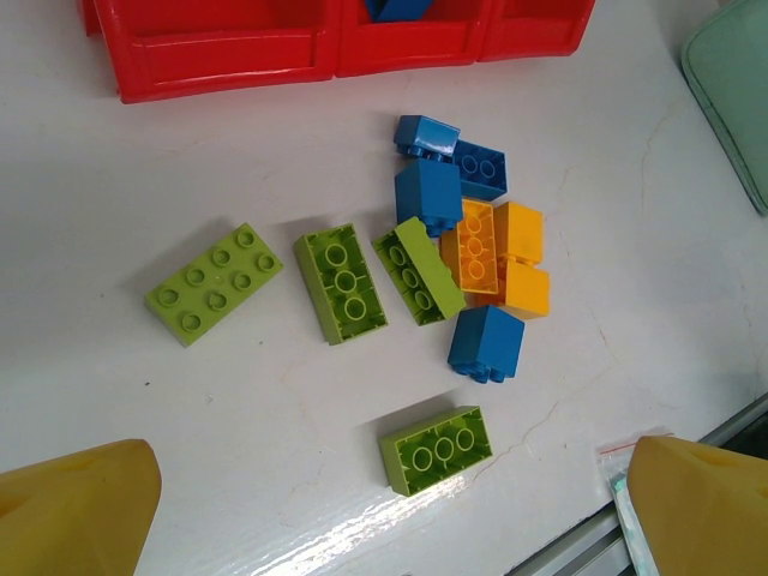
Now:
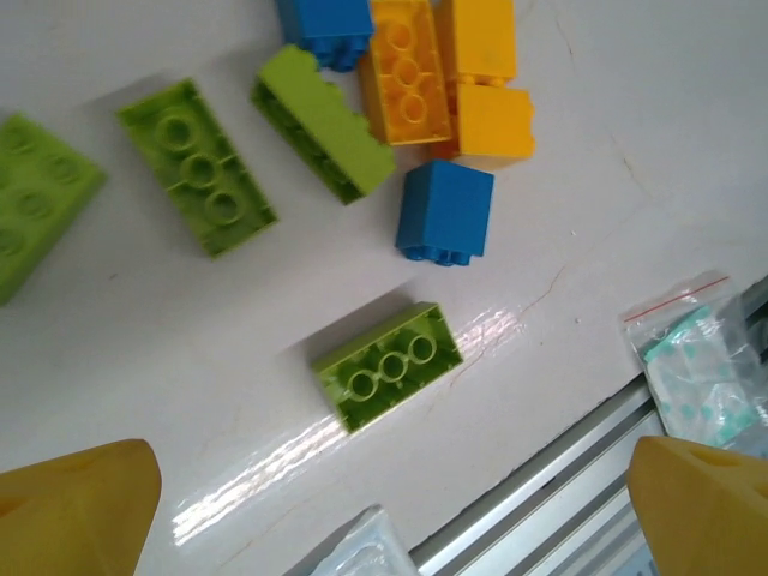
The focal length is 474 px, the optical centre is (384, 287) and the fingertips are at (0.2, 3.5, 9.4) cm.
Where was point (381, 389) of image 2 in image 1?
[433, 465]
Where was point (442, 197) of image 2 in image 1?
[492, 330]
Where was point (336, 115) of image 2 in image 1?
[434, 263]
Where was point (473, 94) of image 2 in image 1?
[515, 267]
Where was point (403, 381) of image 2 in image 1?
[447, 463]
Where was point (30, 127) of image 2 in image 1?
[254, 234]
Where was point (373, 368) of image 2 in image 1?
[430, 447]
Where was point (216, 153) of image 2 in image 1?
[356, 272]
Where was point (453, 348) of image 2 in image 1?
[485, 444]
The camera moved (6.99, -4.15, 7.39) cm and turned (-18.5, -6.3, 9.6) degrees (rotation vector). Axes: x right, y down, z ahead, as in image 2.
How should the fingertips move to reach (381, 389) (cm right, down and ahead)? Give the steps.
Same point in image 1: (433, 465)
Lens distortion: small
With the camera's turn undone = (433, 465) rotated by (18.5, 6.3, -9.6) degrees = (498, 292)
Parallax in x = 498 - 381 = 117 px
Pixels from centre = 498 - 384 = 114 px
Depth = (focal length * move right - pixels from centre * move ahead) / parallax = (474 * 6.99 - 114 * 7.39) / 117 = (3313.26 - 842.46) / 117 = 2470.8 / 117 = 21.1 cm
Right of the camera = (x - centre x) * depth / focal length = (381 - 384) * 21.1 / 474 = -0.1 cm
Down from the camera = (y - centre y) * depth / focal length = (389 - 287) * 21.1 / 474 = 4.5 cm
Offset = (right, down, depth) - fingertips = (-0.1, 4.5, 21.1) - (0.2, 3.5, 9.4) = (-0.3, 1.0, 11.7) cm
Between the fingers? no
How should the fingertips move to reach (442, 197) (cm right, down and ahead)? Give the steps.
Same point in image 1: (492, 330)
Lens distortion: small
With the camera's turn undone = (492, 330) rotated by (18.5, 6.3, -9.6) degrees = (546, 149)
Parallax in x = 546 - 442 = 104 px
Pixels from centre = 546 - 384 = 162 px
Depth = (focal length * move right - pixels from centre * move ahead) / parallax = (474 * 6.99 - 162 * 7.39) / 104 = (3313.26 - 1197.18) / 104 = 2116.08 / 104 = 20.3 cm
Right of the camera = (x - centre x) * depth / focal length = (442 - 384) * 20.3 / 474 = 2.5 cm
Down from the camera = (y - centre y) * depth / focal length = (197 - 287) * 20.3 / 474 = -3.9 cm
Offset = (right, down, depth) - fingertips = (2.5, -3.9, 20.3) - (0.2, 3.5, 9.4) = (2.3, -7.4, 10.9) cm
Between the fingers? no
